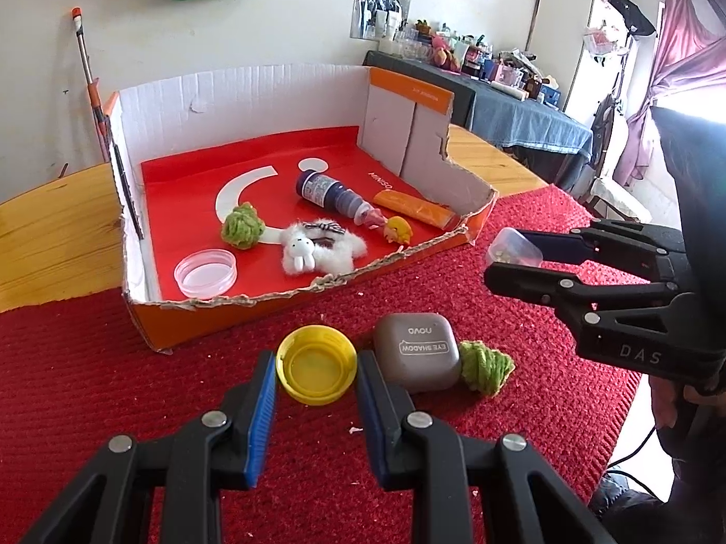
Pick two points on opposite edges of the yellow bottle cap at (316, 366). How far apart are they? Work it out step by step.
Physical size ≈ 3.2 cm
Opposite edges: (314, 325), (318, 406)
Size in pixels = √((318 - 314)² + (406 - 325)²) = 81 px
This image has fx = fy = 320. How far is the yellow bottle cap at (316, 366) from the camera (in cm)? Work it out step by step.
Distance from the camera = focal length · physical size / size in pixels = 320 · 3.2 / 81 = 12.6 cm
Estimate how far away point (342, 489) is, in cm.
13.0
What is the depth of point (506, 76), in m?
1.13
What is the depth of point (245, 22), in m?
0.94
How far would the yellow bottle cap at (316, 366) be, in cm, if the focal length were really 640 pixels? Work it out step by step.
Distance from the camera = focal length · physical size / size in pixels = 640 · 3.2 / 81 = 25.3 cm
